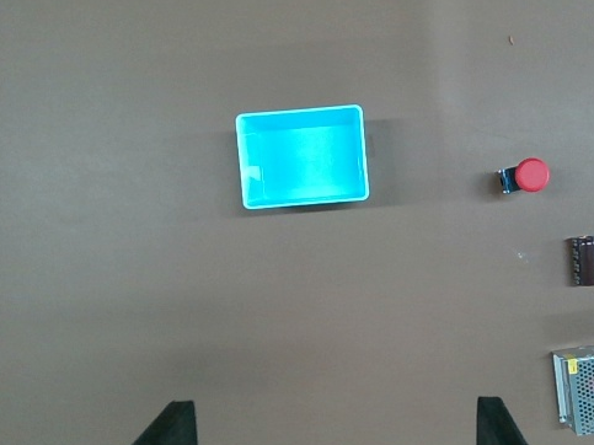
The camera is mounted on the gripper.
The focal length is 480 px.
how far left right up down to get on the red button
I need it in millimeters. Just the number. Positive means right and down.
=> (192, -91)
If we only count the gripper's forward direction, how far is the red button from the fingertips? I need it in millimeters. Just the number.
=> 376
